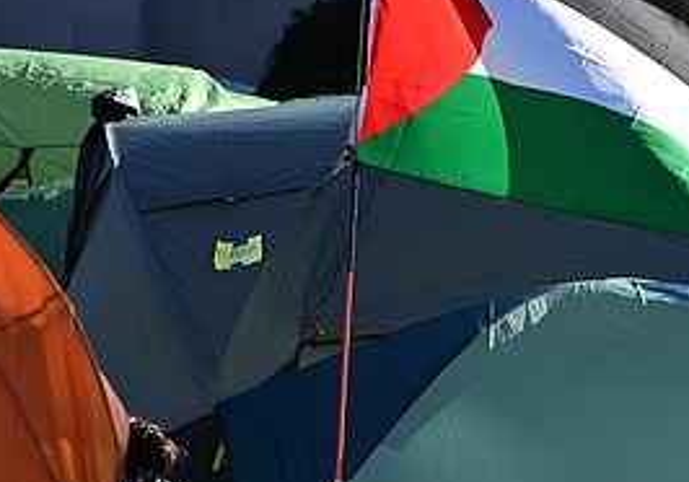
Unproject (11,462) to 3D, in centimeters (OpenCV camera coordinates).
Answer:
(-76, 51, 1472)

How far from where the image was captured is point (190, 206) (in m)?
24.7

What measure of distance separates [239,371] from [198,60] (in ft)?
73.4

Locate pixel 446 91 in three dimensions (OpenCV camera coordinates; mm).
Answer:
(290, -422, 18331)

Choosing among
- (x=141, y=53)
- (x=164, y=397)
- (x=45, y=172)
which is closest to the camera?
(x=164, y=397)

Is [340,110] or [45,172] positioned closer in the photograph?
[340,110]

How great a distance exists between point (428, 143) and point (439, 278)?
13.6 feet

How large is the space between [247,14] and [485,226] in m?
22.6

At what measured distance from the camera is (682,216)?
62.8 ft

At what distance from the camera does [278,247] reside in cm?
2289

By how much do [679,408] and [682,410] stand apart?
0.06 ft

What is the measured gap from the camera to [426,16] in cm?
1841

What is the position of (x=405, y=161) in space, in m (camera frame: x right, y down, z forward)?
(0.17, -0.22, 18.17)

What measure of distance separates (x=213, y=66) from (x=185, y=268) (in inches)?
802

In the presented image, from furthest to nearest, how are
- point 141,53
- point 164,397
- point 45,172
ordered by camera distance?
point 141,53 → point 45,172 → point 164,397

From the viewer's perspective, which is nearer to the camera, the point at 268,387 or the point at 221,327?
the point at 268,387

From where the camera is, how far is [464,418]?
1855 cm

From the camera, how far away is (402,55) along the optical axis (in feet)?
59.8

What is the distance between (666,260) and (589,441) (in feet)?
10.7

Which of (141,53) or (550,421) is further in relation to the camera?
(141,53)

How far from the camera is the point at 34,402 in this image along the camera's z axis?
15.0m

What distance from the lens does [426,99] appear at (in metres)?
18.3

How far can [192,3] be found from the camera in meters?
45.0
